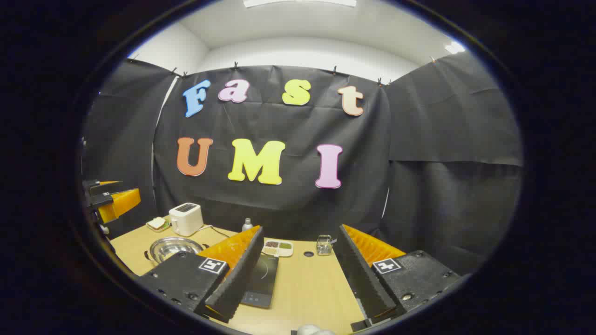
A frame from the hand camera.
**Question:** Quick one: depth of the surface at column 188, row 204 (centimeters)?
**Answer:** 74.2 centimeters, roughly.

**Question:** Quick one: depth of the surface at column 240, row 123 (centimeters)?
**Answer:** 94.6 centimeters, roughly.

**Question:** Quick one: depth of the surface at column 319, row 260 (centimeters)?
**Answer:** 60.4 centimeters, roughly.

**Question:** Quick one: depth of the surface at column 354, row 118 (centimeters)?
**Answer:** 92.0 centimeters, roughly.

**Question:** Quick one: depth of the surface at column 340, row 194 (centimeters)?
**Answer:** 91.0 centimeters, roughly.

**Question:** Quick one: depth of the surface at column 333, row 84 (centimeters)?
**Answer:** 95.2 centimeters, roughly.

